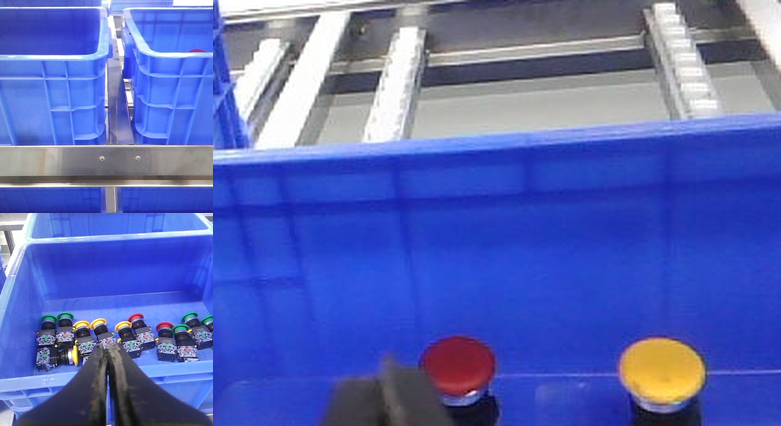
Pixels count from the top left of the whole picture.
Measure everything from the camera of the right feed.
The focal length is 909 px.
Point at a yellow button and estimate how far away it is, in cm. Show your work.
Location: (661, 371)
Endpoints: (619, 373), (706, 373)
Apparent size = 706 - 619 = 87 px
Actual size ≈ 3.9 cm
Depth = focal length * actual size / apparent size = 909 * 3.9 / 87 = 40.7 cm
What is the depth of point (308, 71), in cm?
100.2
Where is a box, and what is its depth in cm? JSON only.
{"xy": [556, 167], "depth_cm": 47.2}
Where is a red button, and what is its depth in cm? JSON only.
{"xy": [455, 367], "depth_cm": 45.6}
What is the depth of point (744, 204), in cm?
47.0
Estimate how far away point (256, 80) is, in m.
1.047
